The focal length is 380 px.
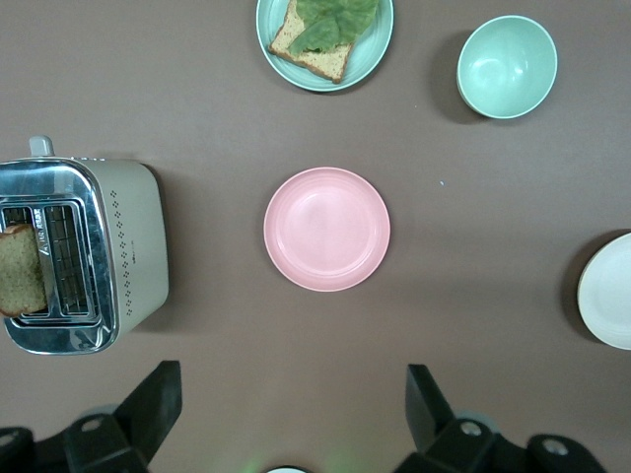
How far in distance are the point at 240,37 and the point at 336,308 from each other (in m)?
0.46

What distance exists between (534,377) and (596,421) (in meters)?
0.14

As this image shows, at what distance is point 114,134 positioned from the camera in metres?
0.61

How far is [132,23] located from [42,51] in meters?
0.15

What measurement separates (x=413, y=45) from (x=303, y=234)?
335 millimetres

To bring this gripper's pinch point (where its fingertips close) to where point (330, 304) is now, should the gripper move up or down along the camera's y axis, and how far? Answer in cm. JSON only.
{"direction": "down", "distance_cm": 4.7}

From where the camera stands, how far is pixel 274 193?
0.62m

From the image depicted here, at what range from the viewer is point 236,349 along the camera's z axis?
67.2 cm

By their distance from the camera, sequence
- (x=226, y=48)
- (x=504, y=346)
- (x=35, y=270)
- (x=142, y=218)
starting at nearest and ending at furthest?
(x=35, y=270), (x=142, y=218), (x=226, y=48), (x=504, y=346)

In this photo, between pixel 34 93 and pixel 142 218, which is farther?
pixel 34 93

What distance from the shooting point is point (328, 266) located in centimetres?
63.7

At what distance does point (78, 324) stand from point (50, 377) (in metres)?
0.31

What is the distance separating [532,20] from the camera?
561 mm

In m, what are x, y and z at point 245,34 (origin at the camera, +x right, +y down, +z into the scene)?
(-0.113, -0.315, 0.581)

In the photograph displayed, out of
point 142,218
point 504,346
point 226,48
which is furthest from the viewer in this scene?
point 504,346

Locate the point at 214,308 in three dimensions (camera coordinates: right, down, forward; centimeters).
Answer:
(-18.0, 11.8, 66.0)

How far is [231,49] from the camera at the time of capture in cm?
58.6

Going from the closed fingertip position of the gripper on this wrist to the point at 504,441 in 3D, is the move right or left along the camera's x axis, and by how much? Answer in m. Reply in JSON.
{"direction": "right", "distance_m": 0.063}

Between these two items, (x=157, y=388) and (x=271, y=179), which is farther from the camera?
(x=271, y=179)

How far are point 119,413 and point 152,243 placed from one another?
498mm

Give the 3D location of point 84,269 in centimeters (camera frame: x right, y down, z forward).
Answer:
(-29.1, 3.6, 47.1)

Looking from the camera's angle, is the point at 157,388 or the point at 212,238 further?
the point at 212,238

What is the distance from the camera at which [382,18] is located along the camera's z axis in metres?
0.56

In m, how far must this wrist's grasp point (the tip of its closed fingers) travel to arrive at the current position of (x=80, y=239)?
0.41

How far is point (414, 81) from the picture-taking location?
583 mm

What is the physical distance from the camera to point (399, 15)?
1.863ft

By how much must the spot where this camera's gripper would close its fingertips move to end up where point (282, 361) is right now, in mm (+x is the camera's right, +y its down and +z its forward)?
(-53, 150, 508)
